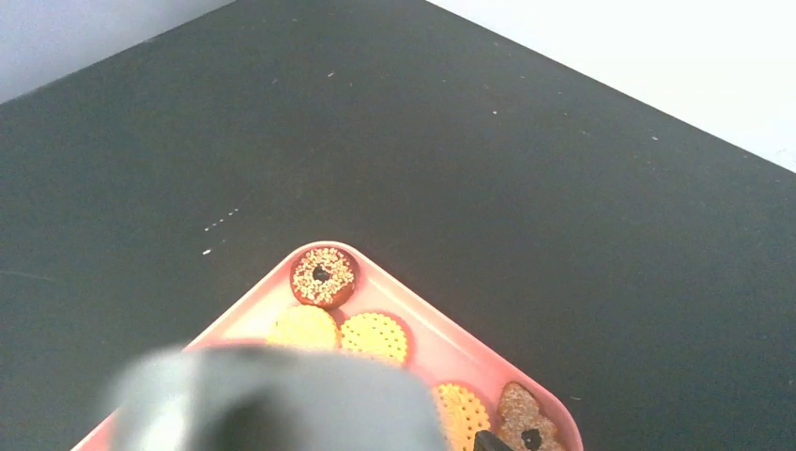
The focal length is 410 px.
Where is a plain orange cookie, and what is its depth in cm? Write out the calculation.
Position in the image: (374, 335)
Opposite edges: (342, 326), (408, 345)
Size in pixels = √((408 − 342)² + (345 − 326)²) = 69 px
True size ≈ 4.3 cm
Depth = focal length × true size / size in pixels = 410 × 4.3 / 69 = 25.6 cm
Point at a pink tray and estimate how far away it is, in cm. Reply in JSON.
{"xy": [451, 357], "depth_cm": 25.8}
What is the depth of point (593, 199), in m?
0.340
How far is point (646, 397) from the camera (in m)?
0.251
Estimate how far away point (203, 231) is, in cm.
30.9
